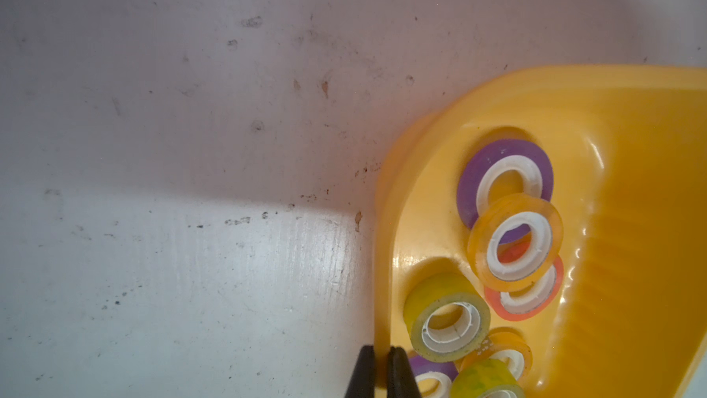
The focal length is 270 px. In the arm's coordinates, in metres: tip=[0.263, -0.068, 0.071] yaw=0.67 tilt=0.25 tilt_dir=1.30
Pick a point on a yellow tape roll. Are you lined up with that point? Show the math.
Yellow tape roll: pixel (440, 343)
Where the gripper would land: (357, 270)
Offset right in the image ≈ 0.048 m
Offset up in the image ≈ -0.044 m
Image right, in the arm's axes = (cos(yaw), sin(yaw)) = (cos(0.67), sin(0.67)) = (0.784, 0.621)
Image up, in the arm's axes = (-sin(yaw), cos(yaw)) = (-0.621, 0.784)
Move = offset right × image right + offset up × image up = 0.048 × (0.784, 0.621) + (-0.044) × (-0.621, 0.784) = (0.065, -0.005) m
Target = tip + move = (0.263, -0.068) + (0.065, -0.005) = (0.328, -0.073) m
Length of the move = √(0.065² + (-0.005)²) = 0.065 m
Lined up (within 0.02 m)? 0.065 ≥ 0.02, so no
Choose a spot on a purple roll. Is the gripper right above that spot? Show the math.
Purple roll: pixel (508, 154)
Where the gripper would land: (357, 270)
Offset right in the image ≈ 0.079 m
Offset up in the image ≈ 0.061 m
Image right, in the arm's axes = (cos(yaw), sin(yaw)) = (cos(0.67), sin(0.67)) = (0.784, 0.621)
Image up, in the arm's axes = (-sin(yaw), cos(yaw)) = (-0.621, 0.784)
Move = offset right × image right + offset up × image up = 0.079 × (0.784, 0.621) + 0.061 × (-0.621, 0.784) = (0.024, 0.097) m
Target = tip + move = (0.263, -0.068) + (0.024, 0.097) = (0.287, 0.029) m
Length of the move = √(0.024² + 0.097²) = 0.100 m
Lined up (within 0.02 m)? 0.100 ≥ 0.02, so no
